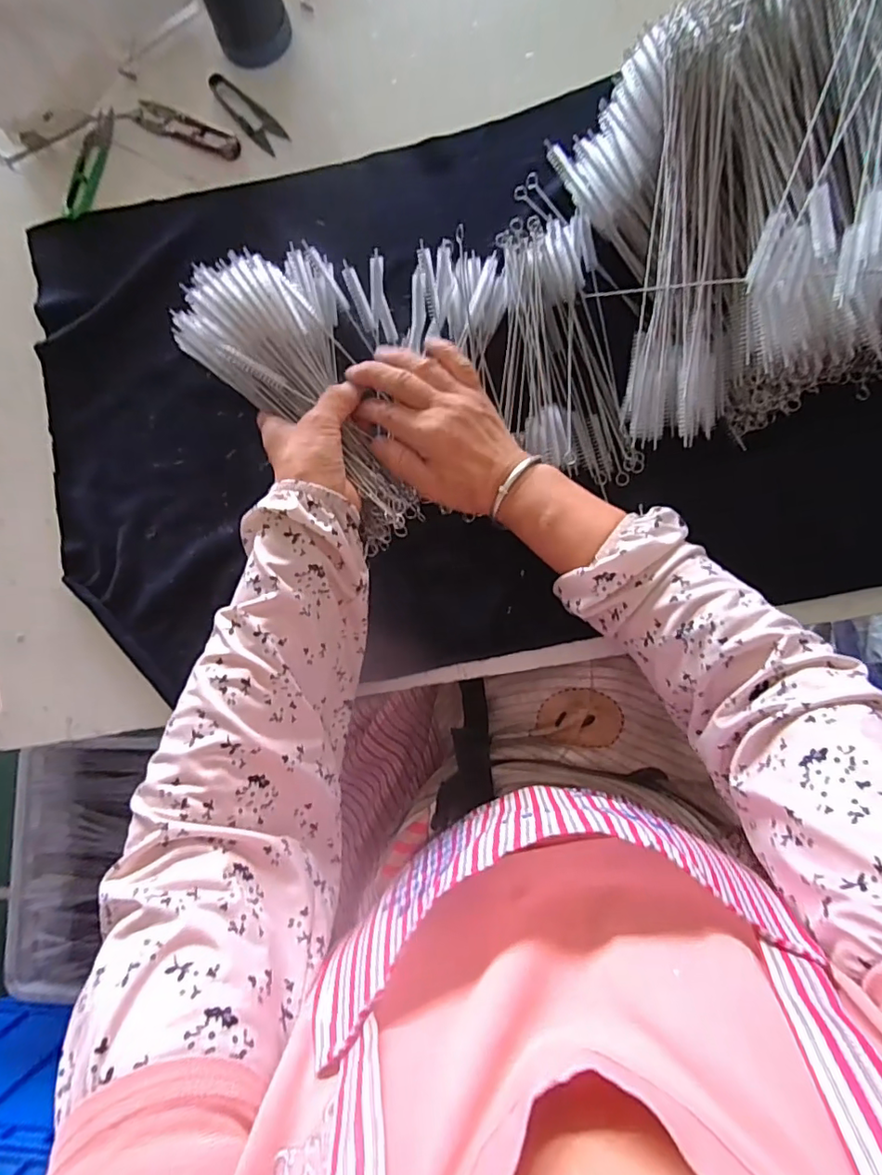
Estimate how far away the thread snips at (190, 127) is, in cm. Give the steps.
Opposite edges: (128, 112), (240, 153)
Physical size ≈ 11.3 cm
Size in the image = √((240 - 128)² + (153 - 112)²) = 119 px
Focal length ≈ 550 px
Distance = focal length · physical size / size in the image = 550 · 11.3 / 119 = 52.2 cm
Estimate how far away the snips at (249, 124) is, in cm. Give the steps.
Opposite edges: (216, 72), (284, 141)
Physical size ≈ 9.0 cm
Size in the image = √((284 - 216)² + (141 - 72)²) = 97 px
Distance = focal length · physical size / size in the image = 550 · 9.0 / 97 = 51.0 cm
